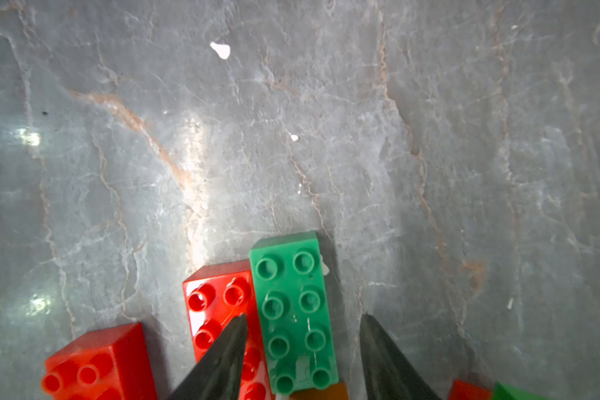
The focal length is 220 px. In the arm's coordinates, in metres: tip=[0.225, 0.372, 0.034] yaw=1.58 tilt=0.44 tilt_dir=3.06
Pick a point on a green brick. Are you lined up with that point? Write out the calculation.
Green brick: pixel (284, 259)
Going straight down, the gripper lands at: (305, 321)
Error right in the image ~ -0.010 m
Error up in the image ~ 0.026 m
Image right, in the arm's axes = (cos(yaw), sin(yaw)) = (cos(1.58), sin(1.58)) = (-0.009, 1.000)
Image up, in the arm's axes = (-sin(yaw), cos(yaw)) = (-1.000, -0.009)
Move = error right * image right + error up * image up = -0.010 * (-0.009, 1.000) + 0.026 * (-1.000, -0.009) = (-0.026, -0.010) m
Goal = tip + move = (0.225, 0.372) + (-0.026, -0.010) = (0.199, 0.362) m
Length of the move = sqrt((-0.026)**2 + (-0.010)**2) = 0.028 m
Lined up (within 0.02 m)? 0.028 >= 0.02, so no
